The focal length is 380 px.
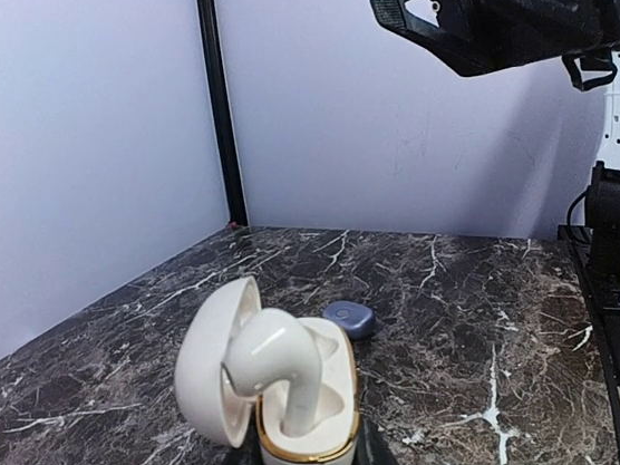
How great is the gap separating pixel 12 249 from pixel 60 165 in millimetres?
159

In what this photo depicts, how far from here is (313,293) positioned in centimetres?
51.8

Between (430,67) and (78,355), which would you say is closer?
(78,355)

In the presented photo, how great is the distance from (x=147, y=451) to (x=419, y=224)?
25.05 inches

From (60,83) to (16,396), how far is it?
48.5 cm

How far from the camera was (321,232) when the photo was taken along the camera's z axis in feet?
2.471

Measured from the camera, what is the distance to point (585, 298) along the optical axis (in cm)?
38.9

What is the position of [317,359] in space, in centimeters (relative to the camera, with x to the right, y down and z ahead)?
(0.1, 2.4, 7.0)

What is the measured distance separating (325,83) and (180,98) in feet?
1.028

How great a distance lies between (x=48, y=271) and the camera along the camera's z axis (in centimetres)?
51.6

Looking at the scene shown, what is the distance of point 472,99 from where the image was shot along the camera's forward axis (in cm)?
62.3

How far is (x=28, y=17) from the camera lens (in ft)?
1.414

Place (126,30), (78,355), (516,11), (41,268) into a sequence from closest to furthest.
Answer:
(516,11)
(78,355)
(41,268)
(126,30)

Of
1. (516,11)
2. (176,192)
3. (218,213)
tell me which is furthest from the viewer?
(218,213)

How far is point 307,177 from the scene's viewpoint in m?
0.842

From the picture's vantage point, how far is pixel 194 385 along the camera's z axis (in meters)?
0.066

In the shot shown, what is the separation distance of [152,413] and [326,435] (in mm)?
320

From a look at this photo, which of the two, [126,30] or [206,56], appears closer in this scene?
[126,30]

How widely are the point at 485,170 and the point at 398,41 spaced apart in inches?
11.36

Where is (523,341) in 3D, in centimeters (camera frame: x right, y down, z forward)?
(22.4, 11.3, 34.7)

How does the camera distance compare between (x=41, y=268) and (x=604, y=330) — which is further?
(x=41, y=268)

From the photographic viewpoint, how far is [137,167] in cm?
67.8

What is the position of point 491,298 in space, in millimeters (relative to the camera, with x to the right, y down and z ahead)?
(228, 82, 440)
